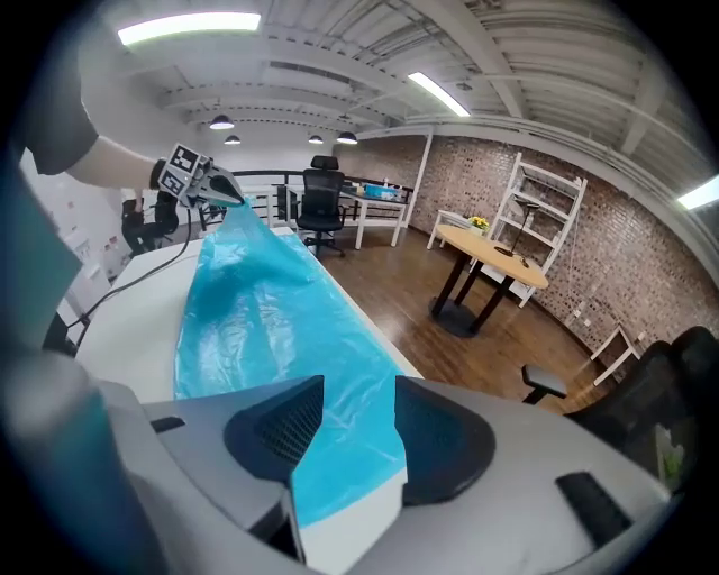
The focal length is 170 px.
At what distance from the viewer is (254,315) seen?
0.262m

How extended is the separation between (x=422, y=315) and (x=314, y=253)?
1.526 meters

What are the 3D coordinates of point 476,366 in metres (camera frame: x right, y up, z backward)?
(0.920, -0.603, -1.132)

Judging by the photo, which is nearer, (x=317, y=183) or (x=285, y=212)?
(x=317, y=183)

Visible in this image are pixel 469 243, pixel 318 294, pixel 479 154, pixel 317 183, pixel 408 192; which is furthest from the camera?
pixel 408 192

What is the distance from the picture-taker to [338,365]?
22.0 centimetres

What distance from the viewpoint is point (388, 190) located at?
232.6cm

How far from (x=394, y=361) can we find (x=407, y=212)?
4388 mm

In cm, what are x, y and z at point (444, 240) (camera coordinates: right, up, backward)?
(174.7, 106.0, -328.7)

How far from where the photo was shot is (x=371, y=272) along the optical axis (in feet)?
6.592

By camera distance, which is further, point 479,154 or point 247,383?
point 479,154

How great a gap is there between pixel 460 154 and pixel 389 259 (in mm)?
2832

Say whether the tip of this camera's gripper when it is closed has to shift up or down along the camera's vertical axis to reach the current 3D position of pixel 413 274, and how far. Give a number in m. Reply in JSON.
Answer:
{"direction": "up", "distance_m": 0.267}

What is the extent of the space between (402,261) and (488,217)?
6.510 ft

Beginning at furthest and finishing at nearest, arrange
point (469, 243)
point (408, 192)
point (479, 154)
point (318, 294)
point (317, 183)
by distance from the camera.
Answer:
point (408, 192)
point (479, 154)
point (317, 183)
point (469, 243)
point (318, 294)

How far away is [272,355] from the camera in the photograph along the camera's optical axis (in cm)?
21.2

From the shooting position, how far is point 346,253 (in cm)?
232.0

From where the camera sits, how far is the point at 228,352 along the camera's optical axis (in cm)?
19.8

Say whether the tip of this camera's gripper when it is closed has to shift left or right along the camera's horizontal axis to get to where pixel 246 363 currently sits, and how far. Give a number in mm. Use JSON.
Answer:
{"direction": "left", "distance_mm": 148}

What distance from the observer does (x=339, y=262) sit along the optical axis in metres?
2.082

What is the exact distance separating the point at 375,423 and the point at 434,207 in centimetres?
422.4

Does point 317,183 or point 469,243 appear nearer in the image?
point 469,243

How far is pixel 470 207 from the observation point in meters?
2.796

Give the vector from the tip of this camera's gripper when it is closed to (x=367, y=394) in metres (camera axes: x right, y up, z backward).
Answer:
(0.015, -0.077, -0.086)

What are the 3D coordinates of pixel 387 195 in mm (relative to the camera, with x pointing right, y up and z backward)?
(386, 1437, -2345)

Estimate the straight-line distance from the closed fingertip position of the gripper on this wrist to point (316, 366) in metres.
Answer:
0.129

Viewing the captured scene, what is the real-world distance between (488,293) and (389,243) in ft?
5.899
